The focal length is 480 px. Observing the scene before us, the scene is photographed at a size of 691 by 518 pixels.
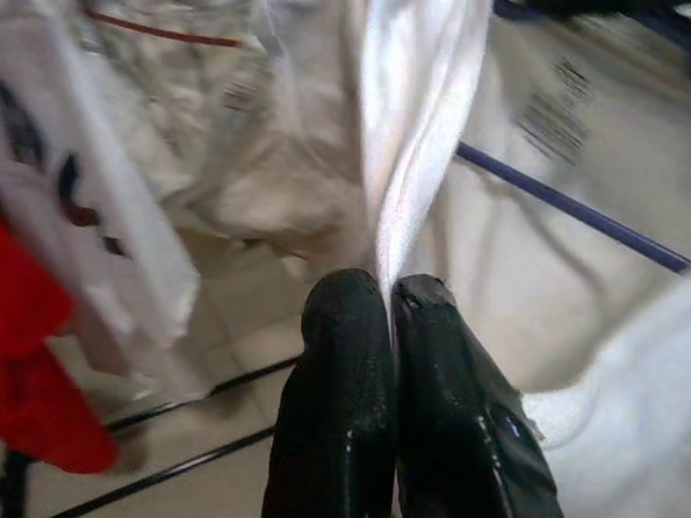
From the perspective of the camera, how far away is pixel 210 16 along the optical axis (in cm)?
49.2

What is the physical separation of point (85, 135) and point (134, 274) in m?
0.131

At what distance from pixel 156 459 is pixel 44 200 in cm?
53.7

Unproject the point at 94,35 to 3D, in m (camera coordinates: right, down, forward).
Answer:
(-0.285, -0.254, 0.532)

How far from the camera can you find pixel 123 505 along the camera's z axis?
0.781 m

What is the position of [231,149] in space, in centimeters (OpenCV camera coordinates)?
(-12.0, -11.6, 49.7)

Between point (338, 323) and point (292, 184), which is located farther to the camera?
point (292, 184)

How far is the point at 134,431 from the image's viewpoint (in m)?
0.867

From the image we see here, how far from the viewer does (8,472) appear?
80.9cm

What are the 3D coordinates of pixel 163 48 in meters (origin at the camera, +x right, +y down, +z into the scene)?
(-0.205, -0.237, 0.528)

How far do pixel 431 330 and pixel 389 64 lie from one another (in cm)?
8.0

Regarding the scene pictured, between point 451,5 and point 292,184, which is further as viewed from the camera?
point 292,184

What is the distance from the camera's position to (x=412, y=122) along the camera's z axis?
0.378ft

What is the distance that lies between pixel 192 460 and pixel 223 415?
0.317ft

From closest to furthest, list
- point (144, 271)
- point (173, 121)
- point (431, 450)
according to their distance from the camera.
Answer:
point (431, 450), point (144, 271), point (173, 121)

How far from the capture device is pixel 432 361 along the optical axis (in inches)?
2.66

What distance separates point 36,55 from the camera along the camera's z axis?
37.4 cm

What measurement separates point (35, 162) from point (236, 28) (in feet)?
0.801

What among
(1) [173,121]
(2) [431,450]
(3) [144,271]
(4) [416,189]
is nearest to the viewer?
(2) [431,450]

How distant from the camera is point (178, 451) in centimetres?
84.0

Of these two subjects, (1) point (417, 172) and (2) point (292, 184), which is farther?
(2) point (292, 184)

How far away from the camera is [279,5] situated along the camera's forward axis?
0.433 meters
